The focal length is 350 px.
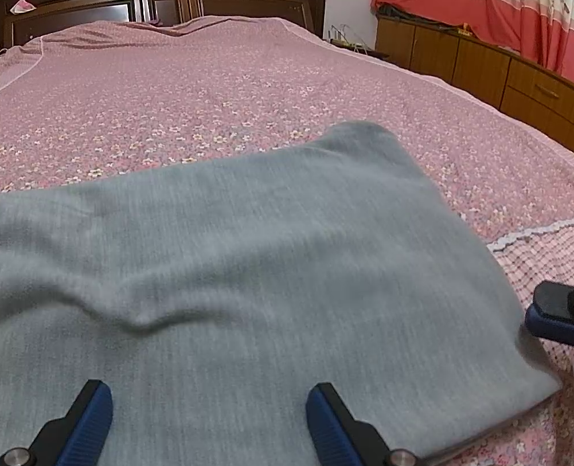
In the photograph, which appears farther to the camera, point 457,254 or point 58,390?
point 457,254

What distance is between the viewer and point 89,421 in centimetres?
8.0

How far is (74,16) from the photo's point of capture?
1431 millimetres

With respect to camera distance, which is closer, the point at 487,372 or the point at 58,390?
the point at 58,390

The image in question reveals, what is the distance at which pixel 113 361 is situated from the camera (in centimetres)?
11.0

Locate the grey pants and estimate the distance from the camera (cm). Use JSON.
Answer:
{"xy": [198, 300], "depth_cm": 13.5}

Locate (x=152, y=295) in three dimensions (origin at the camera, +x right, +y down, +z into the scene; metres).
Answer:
(-0.054, 0.025, 0.133)

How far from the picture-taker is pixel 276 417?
108 millimetres

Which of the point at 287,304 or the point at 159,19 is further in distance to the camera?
the point at 159,19

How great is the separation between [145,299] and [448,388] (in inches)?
5.19

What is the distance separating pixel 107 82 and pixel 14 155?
0.984 ft

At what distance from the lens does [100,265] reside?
0.143 m

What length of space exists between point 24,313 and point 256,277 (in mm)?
103

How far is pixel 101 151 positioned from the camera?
0.244 metres

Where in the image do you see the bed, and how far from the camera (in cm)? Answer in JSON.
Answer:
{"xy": [222, 96], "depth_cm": 39.8}

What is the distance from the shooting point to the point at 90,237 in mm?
158

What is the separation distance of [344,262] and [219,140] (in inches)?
6.44

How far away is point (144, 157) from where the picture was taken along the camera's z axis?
0.237 metres

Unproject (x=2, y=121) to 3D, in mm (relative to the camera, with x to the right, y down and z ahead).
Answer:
(-358, -171, 337)
